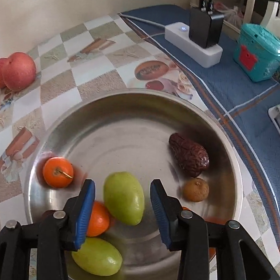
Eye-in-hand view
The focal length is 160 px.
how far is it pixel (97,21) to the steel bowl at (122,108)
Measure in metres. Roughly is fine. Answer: 0.29 metres
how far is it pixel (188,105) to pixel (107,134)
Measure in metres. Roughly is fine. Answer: 0.10 metres
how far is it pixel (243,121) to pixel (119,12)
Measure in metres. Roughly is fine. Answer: 0.42 metres
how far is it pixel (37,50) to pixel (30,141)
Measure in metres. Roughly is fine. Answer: 0.27 metres
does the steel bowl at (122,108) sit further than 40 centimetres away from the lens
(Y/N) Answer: N
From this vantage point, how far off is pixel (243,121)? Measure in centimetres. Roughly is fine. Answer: 19 centimetres
